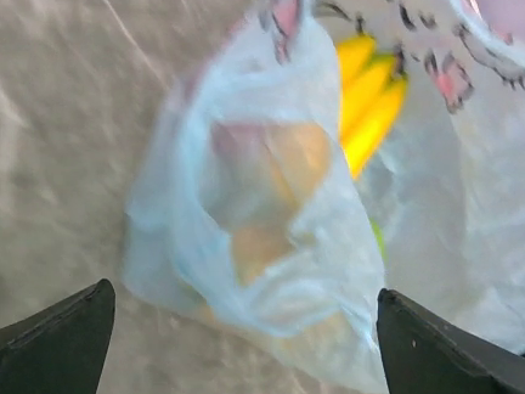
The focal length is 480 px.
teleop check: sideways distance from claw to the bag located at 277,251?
1.3 cm right.
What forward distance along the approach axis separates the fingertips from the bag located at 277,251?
Looks like 8.0 cm.
